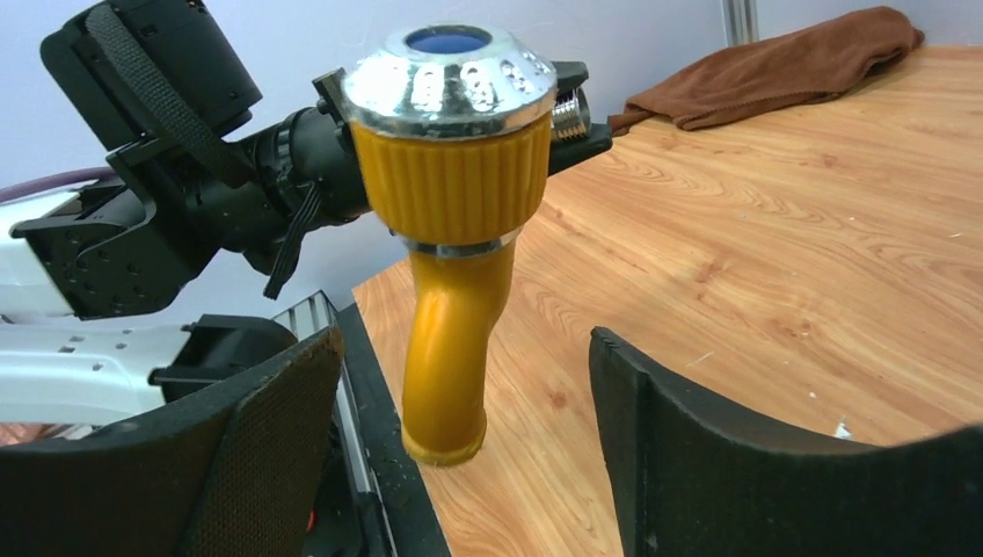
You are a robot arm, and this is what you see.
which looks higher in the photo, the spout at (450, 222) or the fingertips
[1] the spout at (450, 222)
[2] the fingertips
[1]
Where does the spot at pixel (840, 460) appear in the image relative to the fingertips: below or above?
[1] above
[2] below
[2]
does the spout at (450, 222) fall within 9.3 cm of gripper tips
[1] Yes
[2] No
[1]
